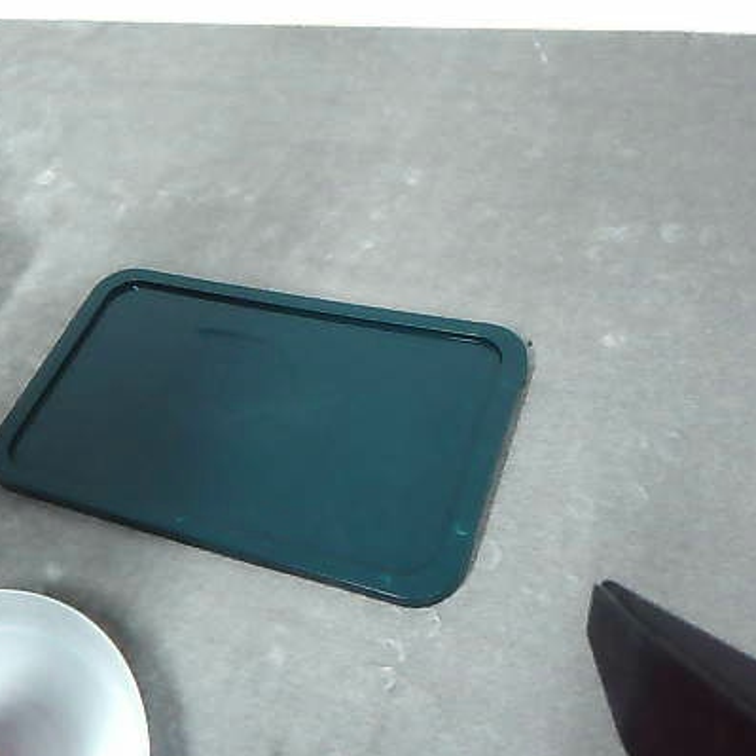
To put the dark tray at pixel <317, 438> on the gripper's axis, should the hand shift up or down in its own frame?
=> down
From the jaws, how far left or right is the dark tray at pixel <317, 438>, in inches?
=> 0.8 right
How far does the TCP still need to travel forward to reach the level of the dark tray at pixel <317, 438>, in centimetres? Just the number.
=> 29.3
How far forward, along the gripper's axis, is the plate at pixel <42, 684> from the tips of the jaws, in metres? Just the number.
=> 0.208
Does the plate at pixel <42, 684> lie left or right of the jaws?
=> left
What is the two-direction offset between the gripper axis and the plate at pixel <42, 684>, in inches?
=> 4.1 left, 7.2 down
